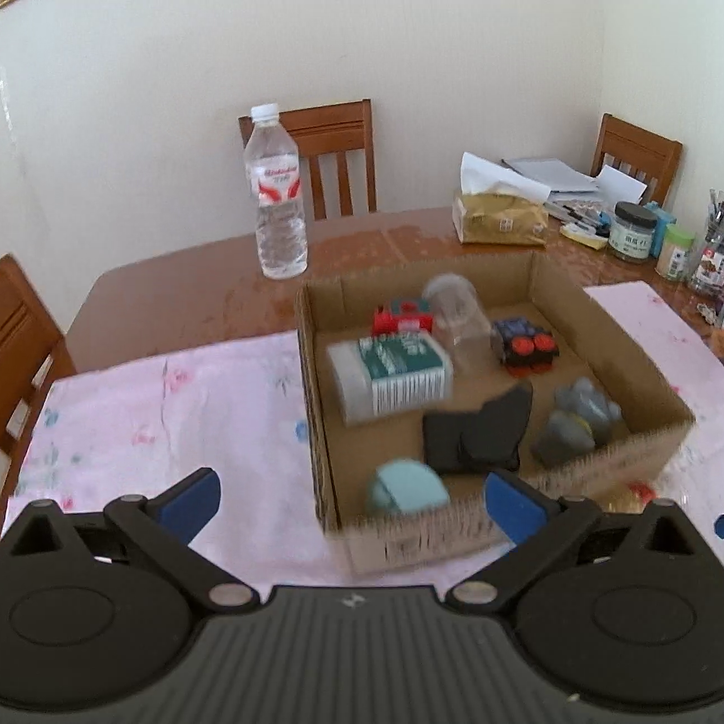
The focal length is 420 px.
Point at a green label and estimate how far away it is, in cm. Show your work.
Pixel: (390, 355)
Endpoints: (363, 360), (431, 347)
Size in pixels = sqrt((431 - 363)**2 + (360 - 347)**2) = 69 px
Actual size ~ 5.3 cm
Distance = focal length * actual size / size in pixels = 420 * 5.3 / 69 = 32.3 cm
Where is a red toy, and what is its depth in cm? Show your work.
Pixel: (402, 315)
Endpoints: (373, 318), (432, 315)
Size in pixels = sqrt((432 - 373)**2 + (318 - 315)**2) = 59 px
Actual size ~ 4.9 cm
Distance = focal length * actual size / size in pixels = 420 * 4.9 / 59 = 34.9 cm
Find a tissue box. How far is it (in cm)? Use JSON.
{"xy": [483, 217], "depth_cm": 52.6}
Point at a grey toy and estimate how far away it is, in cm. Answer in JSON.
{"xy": [581, 421], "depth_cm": 25.3}
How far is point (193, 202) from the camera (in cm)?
115.6
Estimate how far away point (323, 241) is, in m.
0.59
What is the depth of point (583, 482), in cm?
20.7
